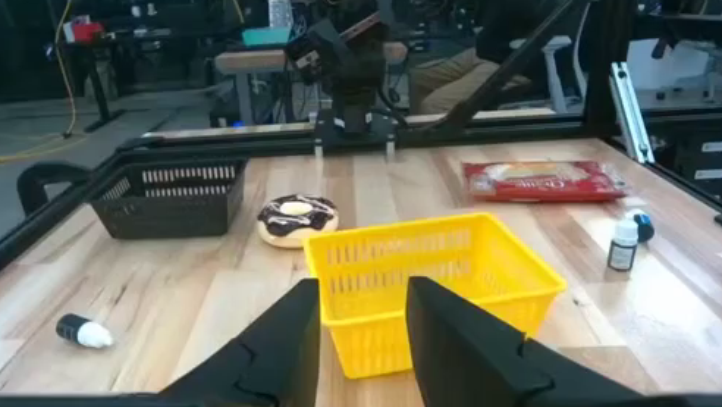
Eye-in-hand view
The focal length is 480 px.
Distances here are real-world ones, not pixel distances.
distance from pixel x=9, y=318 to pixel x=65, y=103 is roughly 5.166 meters
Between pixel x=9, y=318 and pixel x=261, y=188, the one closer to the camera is pixel x=9, y=318.
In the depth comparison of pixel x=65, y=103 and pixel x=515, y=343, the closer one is pixel x=515, y=343.
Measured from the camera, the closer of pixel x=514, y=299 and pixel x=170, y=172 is pixel x=514, y=299.
